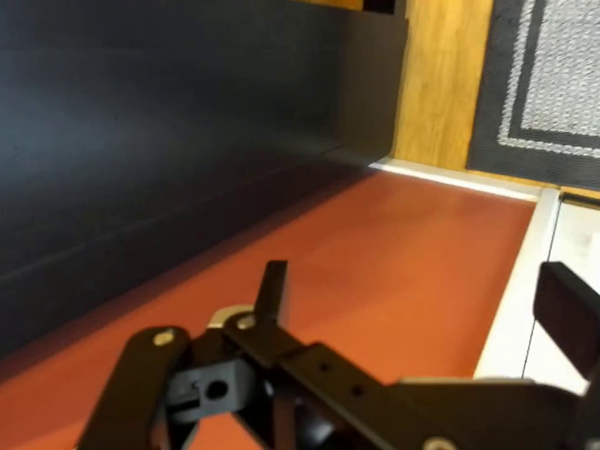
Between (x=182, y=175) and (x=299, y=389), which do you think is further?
(x=182, y=175)

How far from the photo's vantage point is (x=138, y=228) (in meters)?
0.532

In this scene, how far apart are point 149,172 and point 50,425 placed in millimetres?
266

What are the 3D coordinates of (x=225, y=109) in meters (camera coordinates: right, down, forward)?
(-0.091, -0.145, 0.579)

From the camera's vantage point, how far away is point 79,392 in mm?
468

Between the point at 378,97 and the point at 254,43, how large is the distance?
34.3 centimetres

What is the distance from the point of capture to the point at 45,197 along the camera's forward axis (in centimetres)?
44.3

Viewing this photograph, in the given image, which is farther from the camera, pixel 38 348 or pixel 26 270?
pixel 38 348

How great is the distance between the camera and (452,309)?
1.835 feet

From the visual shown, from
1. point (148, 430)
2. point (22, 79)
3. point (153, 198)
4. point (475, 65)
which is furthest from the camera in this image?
point (475, 65)

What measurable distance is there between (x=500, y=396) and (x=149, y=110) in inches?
18.85

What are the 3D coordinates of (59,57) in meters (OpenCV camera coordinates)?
(-0.209, -0.146, 0.414)

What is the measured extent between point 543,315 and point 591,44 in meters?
0.733

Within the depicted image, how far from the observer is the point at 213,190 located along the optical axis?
1.981 feet

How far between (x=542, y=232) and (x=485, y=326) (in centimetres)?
25.2

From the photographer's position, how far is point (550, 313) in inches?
5.81

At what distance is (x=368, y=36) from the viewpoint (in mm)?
771

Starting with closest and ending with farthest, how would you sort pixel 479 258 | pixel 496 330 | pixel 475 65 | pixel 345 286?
pixel 496 330, pixel 345 286, pixel 479 258, pixel 475 65

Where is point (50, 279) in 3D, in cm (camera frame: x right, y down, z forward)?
(-24.6, 5.4, 47.0)

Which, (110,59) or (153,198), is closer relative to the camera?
(110,59)

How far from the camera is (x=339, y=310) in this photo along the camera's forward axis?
1.852 ft

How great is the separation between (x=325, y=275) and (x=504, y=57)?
50.4 cm

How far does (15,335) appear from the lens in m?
0.463
